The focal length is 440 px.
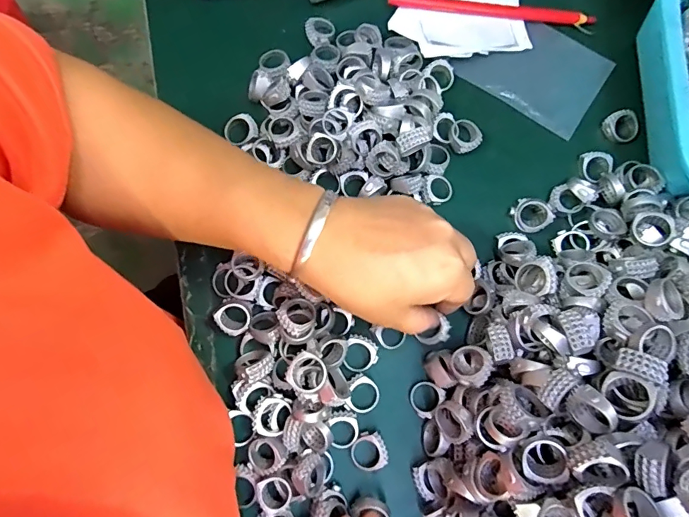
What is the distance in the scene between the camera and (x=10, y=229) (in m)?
0.158

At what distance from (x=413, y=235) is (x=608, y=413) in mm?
132

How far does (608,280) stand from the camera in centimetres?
25.3

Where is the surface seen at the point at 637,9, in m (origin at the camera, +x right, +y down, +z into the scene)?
(0.236, -0.201, 0.356)

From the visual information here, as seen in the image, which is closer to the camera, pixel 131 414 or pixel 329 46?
pixel 131 414

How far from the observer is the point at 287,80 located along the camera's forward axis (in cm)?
33.0

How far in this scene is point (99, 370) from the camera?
0.171 metres

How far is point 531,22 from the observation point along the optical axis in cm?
35.6

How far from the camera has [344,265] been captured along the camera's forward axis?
23.0 cm

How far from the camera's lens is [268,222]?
0.231 m

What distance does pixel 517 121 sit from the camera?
13.62 inches

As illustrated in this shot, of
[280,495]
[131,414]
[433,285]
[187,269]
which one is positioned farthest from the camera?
[187,269]

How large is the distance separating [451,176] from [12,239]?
10.52 inches

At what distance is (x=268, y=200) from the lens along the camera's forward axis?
23.3 cm

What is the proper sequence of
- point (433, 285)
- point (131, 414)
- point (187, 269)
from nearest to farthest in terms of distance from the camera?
1. point (131, 414)
2. point (433, 285)
3. point (187, 269)

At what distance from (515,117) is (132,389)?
1.053 ft

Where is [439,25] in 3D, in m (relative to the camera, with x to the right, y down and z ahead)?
(0.074, -0.183, 0.346)

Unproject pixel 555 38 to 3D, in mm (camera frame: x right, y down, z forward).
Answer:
(170, -177, 355)

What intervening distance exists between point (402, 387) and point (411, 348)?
1.07 inches

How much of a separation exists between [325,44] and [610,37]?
0.751 feet

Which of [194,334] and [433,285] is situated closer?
[433,285]

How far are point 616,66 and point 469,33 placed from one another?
0.119 m

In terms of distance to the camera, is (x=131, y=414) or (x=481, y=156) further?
(x=481, y=156)
